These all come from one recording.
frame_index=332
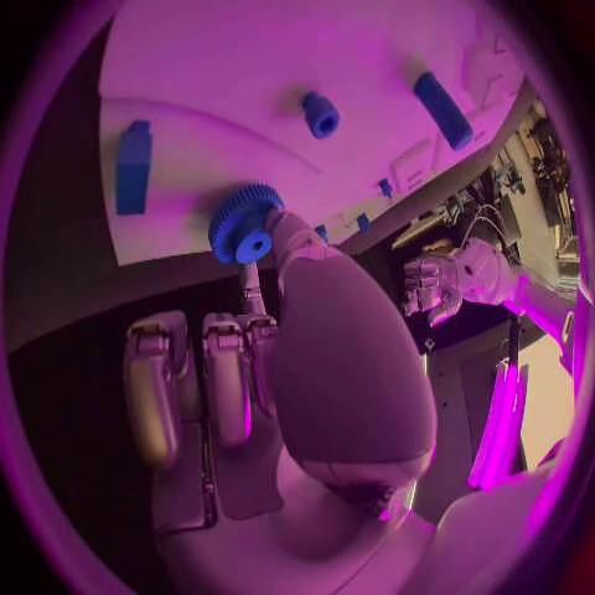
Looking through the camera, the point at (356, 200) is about 199 millimetres away.
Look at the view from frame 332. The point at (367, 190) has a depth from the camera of 184 millimetres.
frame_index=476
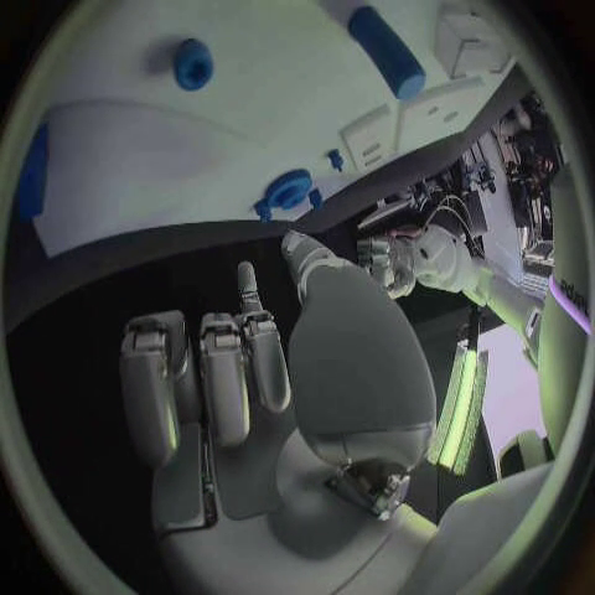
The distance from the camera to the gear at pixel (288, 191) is 185 millimetres.
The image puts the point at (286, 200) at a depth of 190 millimetres.
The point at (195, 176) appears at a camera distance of 107 millimetres.
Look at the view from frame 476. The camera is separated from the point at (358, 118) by 113 millimetres.
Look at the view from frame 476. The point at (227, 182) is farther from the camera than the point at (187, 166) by 45 millimetres.
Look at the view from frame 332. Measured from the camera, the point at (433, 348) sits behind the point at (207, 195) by 2016 millimetres.
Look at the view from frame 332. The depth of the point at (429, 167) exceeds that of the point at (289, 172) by 52 millimetres.
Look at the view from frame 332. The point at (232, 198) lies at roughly 98 millimetres from the camera.
